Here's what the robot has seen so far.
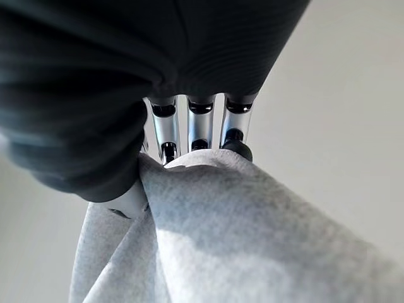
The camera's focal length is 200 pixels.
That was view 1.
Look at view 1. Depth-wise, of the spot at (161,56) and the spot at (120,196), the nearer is the spot at (161,56).
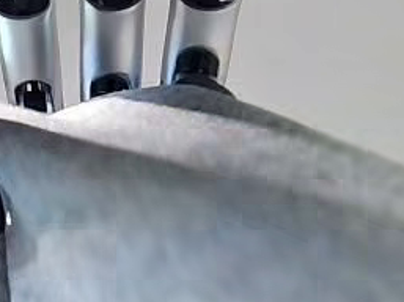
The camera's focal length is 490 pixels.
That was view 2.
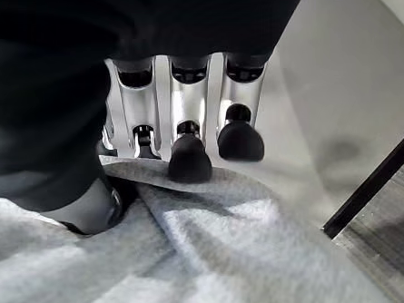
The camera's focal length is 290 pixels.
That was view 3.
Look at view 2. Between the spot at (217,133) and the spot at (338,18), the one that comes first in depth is the spot at (217,133).
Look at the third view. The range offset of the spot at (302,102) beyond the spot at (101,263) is 539 mm.
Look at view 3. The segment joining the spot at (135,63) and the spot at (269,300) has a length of 90 mm.
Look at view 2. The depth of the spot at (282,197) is 97 mm.
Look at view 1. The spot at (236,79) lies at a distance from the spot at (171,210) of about 70 mm.
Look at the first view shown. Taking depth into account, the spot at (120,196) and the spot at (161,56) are 65 mm apart.
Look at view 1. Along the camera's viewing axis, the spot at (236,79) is 85 mm out.
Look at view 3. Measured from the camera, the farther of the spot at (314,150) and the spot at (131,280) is the spot at (314,150).
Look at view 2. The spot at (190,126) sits 105 mm from the camera.
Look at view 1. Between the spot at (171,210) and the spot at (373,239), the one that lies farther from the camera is the spot at (373,239).
